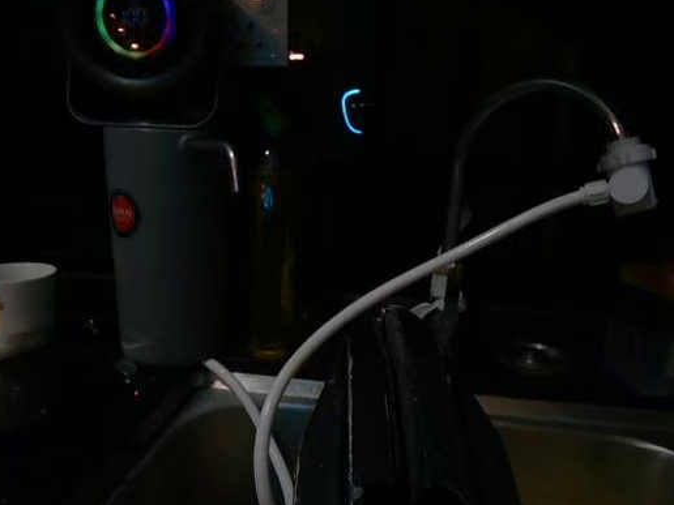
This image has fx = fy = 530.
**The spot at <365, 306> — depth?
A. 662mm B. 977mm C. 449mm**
C.

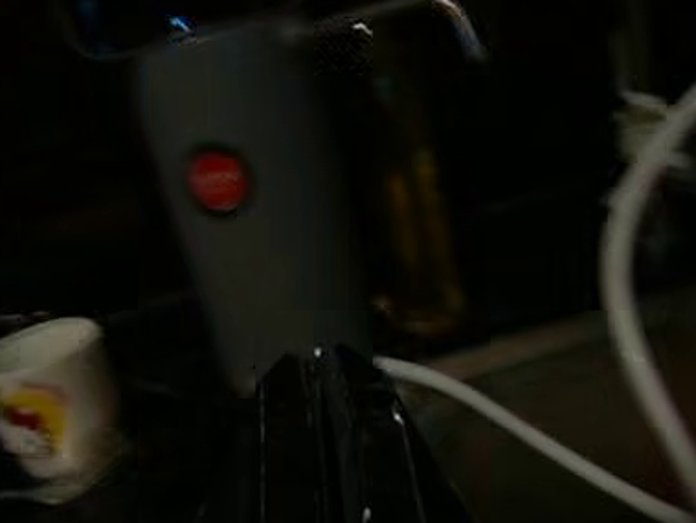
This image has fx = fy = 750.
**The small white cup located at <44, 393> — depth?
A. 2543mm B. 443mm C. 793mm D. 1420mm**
B.

